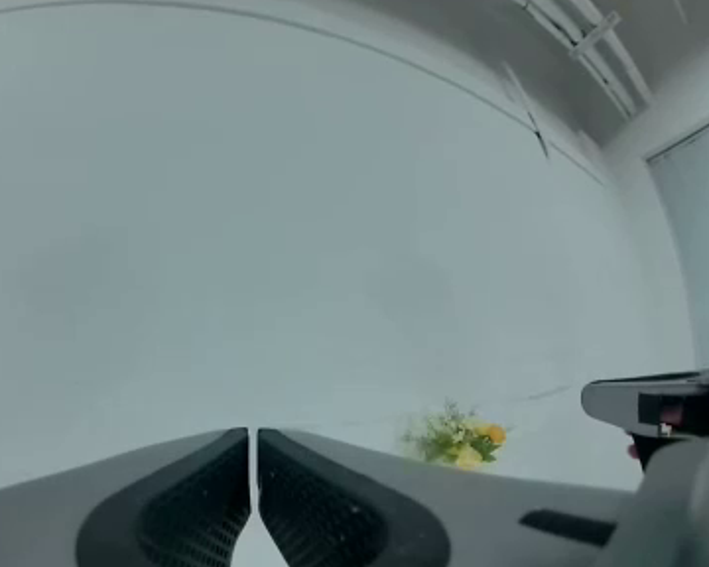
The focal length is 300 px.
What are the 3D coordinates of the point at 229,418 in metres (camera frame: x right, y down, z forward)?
(-0.189, 0.221, 0.421)

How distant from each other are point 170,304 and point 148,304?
0.036 meters

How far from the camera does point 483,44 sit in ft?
4.741

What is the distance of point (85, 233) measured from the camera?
355 millimetres

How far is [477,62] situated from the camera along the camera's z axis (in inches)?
50.44

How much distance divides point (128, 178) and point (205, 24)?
56.4cm

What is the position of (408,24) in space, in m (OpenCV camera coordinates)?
(0.309, -1.097, 1.094)

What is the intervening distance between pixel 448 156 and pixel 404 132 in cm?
15.3

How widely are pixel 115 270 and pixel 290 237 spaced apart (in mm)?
322

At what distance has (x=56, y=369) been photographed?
291mm

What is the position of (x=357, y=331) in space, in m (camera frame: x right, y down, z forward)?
(0.007, 0.092, 0.574)

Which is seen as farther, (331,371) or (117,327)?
(331,371)

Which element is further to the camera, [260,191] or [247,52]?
[247,52]

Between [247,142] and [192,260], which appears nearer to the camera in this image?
[192,260]

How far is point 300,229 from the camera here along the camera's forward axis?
0.564 meters

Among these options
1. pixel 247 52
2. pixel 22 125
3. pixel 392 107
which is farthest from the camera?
pixel 392 107

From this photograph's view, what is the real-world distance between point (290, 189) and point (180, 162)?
0.225 m

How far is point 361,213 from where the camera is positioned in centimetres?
64.7

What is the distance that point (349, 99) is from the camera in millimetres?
740

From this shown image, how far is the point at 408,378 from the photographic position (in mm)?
611

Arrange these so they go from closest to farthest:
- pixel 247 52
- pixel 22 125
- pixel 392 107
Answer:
1. pixel 22 125
2. pixel 247 52
3. pixel 392 107

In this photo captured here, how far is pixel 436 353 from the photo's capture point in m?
0.660

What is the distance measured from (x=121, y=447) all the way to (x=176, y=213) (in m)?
0.409
